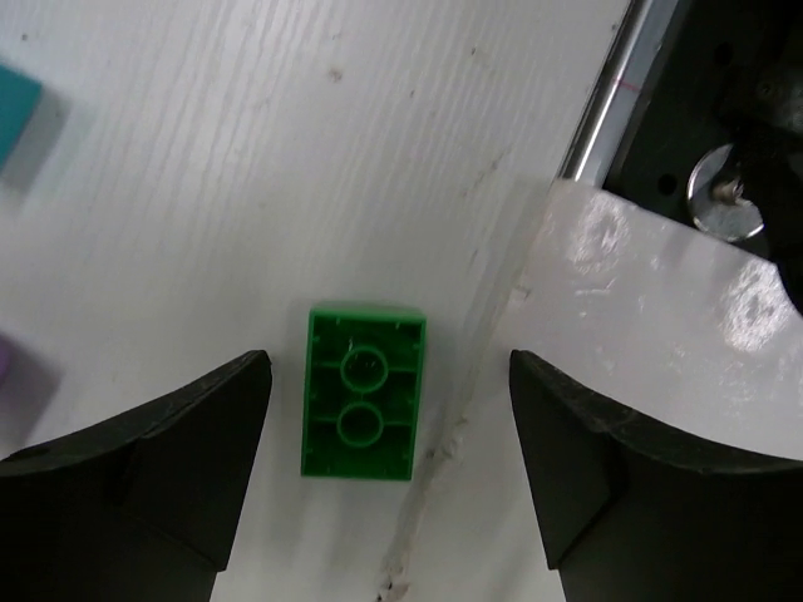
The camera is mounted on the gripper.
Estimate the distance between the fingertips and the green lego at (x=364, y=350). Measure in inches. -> 0.6
